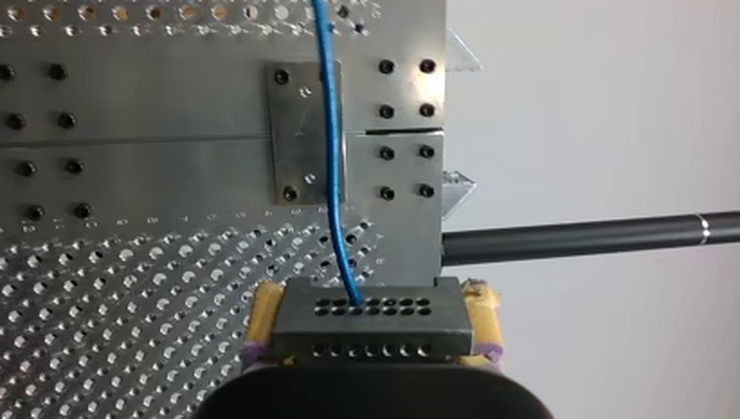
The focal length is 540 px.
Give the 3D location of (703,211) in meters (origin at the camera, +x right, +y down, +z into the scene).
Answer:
(0.303, 0.002, 0.498)

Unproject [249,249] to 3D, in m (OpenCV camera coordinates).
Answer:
(-0.089, 0.029, 0.398)

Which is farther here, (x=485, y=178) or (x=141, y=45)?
(x=485, y=178)

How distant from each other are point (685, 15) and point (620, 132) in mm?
100

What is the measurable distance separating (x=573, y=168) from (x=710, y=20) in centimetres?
15.5

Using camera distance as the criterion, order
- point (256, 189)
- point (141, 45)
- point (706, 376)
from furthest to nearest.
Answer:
point (706, 376) > point (256, 189) > point (141, 45)

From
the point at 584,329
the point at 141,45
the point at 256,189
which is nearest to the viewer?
the point at 141,45

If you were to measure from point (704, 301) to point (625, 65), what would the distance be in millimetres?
243

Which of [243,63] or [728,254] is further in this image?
[728,254]

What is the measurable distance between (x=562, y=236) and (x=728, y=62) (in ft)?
0.636

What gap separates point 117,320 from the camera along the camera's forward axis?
39.4 centimetres

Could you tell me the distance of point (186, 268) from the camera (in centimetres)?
39.3

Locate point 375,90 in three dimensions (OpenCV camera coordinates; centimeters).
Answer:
(0.4, -8.4, 38.4)

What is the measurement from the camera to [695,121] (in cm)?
46.2

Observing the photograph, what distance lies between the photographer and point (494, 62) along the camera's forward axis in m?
0.411

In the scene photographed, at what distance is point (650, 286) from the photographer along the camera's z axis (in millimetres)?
498

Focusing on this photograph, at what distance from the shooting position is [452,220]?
459 mm

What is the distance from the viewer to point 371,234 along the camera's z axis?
411mm

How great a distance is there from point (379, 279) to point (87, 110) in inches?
9.24

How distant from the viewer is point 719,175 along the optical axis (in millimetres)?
485

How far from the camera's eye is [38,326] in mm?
385

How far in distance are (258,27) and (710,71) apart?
1.196ft

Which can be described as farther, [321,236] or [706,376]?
[706,376]
